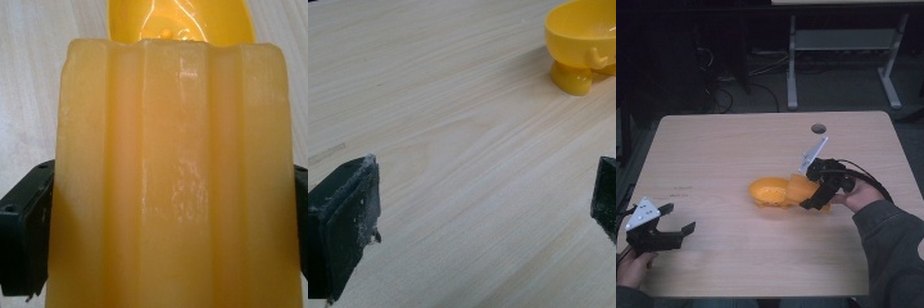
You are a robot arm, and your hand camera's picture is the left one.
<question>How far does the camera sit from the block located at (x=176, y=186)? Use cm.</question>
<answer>Approx. 7.5 centimetres.</answer>
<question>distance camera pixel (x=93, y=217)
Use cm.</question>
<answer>Approx. 7.5 centimetres.</answer>
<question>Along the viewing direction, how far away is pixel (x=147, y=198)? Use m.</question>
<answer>Approx. 0.074 metres.</answer>
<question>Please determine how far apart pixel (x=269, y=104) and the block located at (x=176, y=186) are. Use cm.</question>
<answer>Approx. 3.6 centimetres.</answer>
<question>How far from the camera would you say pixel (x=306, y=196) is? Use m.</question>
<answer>Approx. 0.077 metres.</answer>
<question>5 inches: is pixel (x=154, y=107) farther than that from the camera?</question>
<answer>No.</answer>
